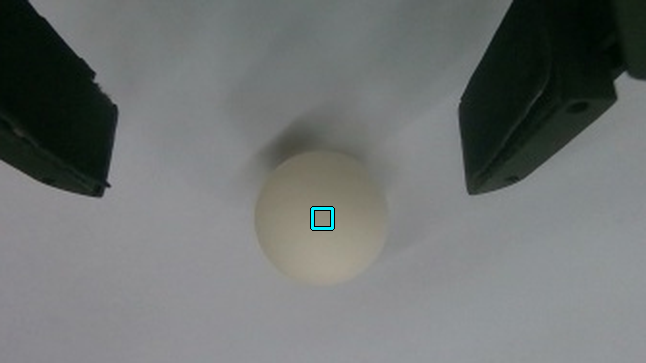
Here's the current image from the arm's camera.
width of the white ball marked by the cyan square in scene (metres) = 0.037
